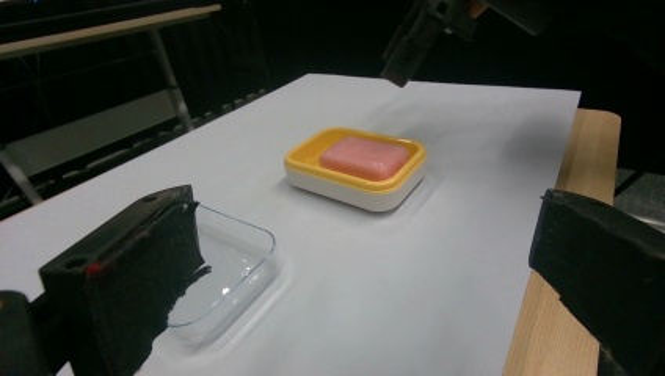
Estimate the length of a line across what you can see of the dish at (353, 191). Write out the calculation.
Physical span ≈ 13.6 cm
Edges: (286, 155), (419, 181)
Span in the image = sqrt((419 - 286)^2 + (181 - 155)^2) = 136 px
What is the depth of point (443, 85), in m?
0.600
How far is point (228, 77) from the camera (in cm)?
239.1
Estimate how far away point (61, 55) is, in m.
1.594
